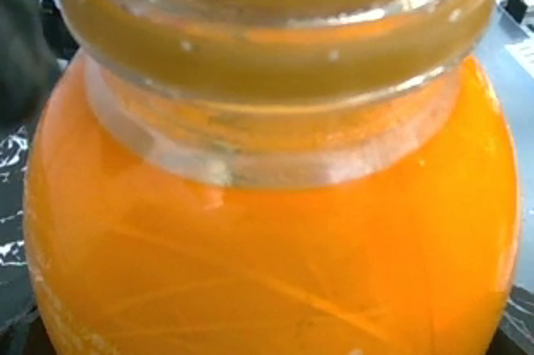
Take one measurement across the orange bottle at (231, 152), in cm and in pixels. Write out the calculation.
True size ≈ 5.7 cm
Endpoints: (31, 152), (510, 152)
Size in pixels = 510 - 31 = 479 px
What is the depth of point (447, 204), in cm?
6.8
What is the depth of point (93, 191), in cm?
6.8
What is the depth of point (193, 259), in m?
0.064
